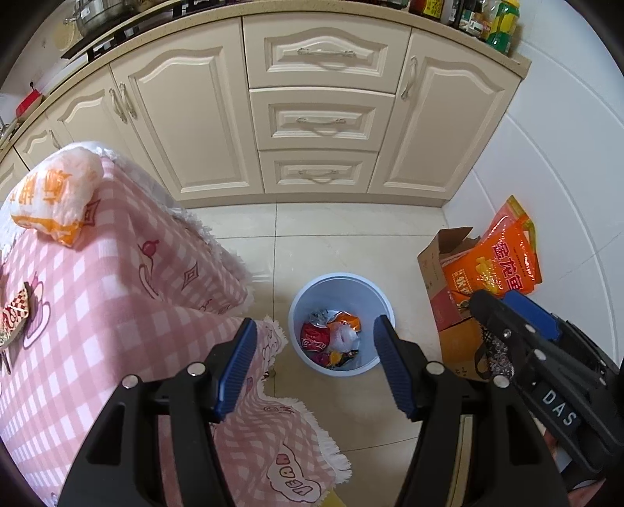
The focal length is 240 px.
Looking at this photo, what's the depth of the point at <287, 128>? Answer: 63.9 cm
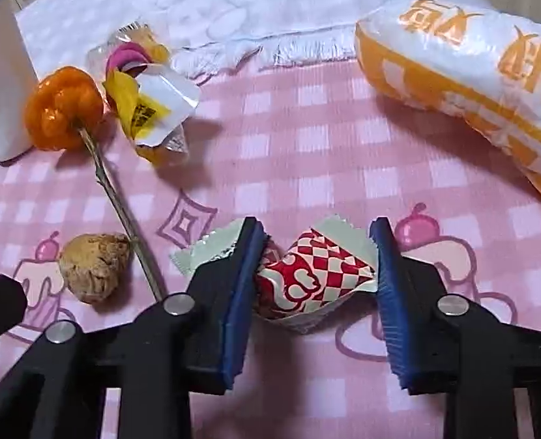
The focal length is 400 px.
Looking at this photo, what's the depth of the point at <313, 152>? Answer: 15.3 cm
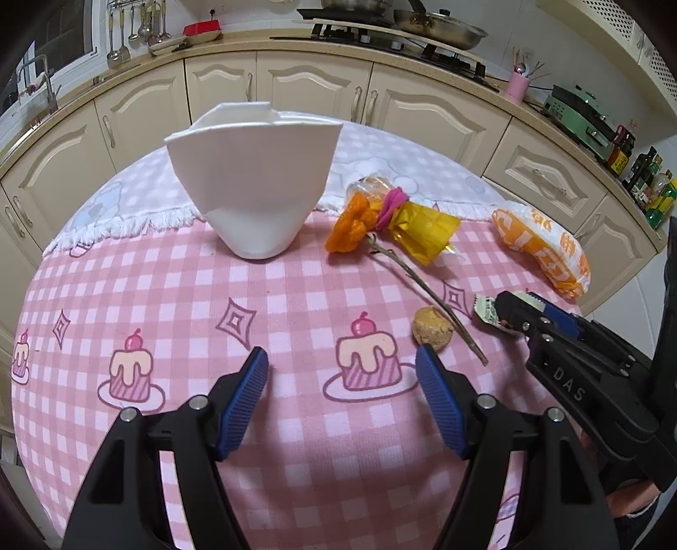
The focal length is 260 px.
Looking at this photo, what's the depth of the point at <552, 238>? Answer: 16.8 cm
